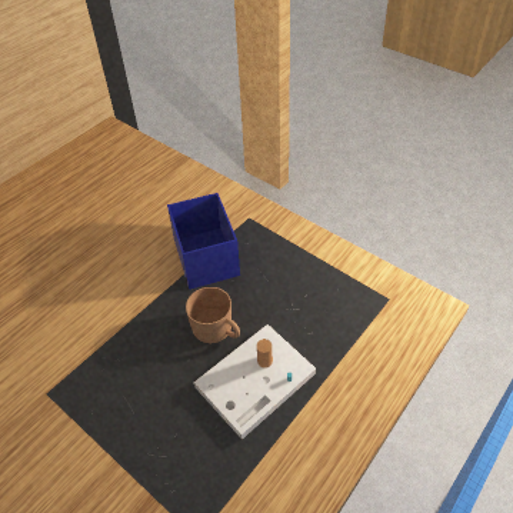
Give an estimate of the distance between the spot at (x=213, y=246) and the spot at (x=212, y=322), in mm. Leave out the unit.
151
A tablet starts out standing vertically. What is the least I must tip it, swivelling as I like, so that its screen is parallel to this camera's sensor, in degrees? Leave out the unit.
50
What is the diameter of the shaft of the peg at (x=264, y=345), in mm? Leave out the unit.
28
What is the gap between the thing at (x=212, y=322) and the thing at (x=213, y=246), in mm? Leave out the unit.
62
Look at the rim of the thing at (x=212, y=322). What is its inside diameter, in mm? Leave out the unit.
83
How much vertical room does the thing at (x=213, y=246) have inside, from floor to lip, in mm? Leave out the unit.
110
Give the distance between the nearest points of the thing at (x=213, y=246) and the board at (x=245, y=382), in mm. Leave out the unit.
150
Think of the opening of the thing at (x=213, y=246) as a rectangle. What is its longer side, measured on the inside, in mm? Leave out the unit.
142
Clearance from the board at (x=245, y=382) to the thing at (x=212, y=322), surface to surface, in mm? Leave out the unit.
15
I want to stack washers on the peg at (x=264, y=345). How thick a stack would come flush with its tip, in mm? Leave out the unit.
54
